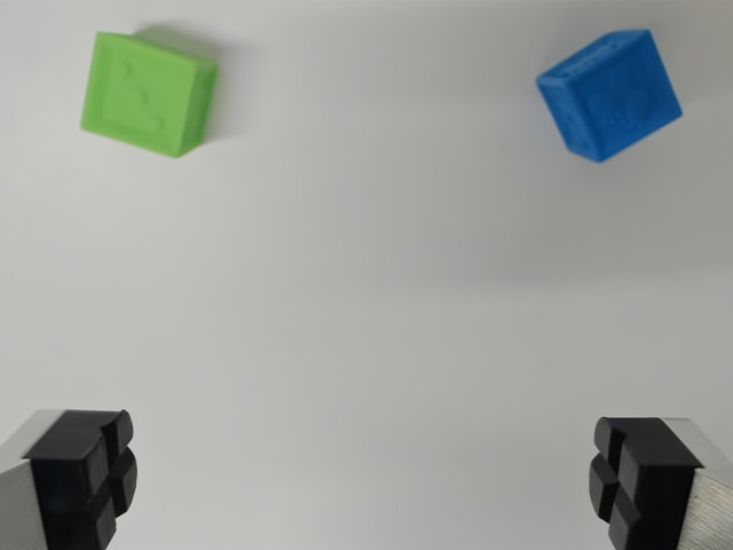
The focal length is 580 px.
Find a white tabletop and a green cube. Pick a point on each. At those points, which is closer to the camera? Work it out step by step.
White tabletop: at (367, 287), depth ≈ 41.9 cm
Green cube: at (149, 92), depth ≈ 32.4 cm
Compare the depths: 32.4 < 41.9
Answer: green cube
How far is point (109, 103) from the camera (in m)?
0.323
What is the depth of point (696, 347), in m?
0.448
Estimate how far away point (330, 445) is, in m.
0.462
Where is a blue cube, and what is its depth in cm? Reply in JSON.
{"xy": [609, 94], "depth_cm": 33.5}
